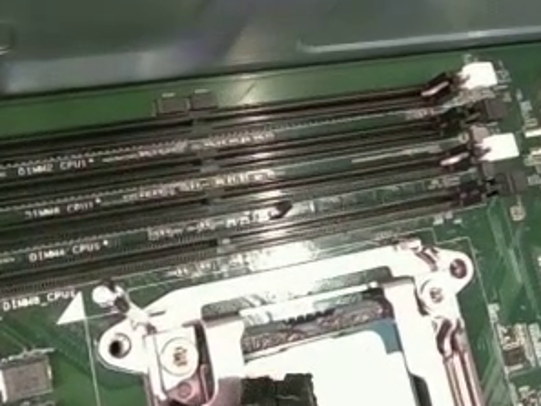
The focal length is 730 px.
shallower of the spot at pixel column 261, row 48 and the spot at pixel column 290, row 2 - the spot at pixel column 290, row 2
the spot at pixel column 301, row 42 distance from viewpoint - 19cm
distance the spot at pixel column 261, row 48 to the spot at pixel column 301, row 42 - 1cm
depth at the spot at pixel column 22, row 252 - 17cm
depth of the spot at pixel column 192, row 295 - 18cm
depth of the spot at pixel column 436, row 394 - 19cm
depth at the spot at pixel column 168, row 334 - 17cm
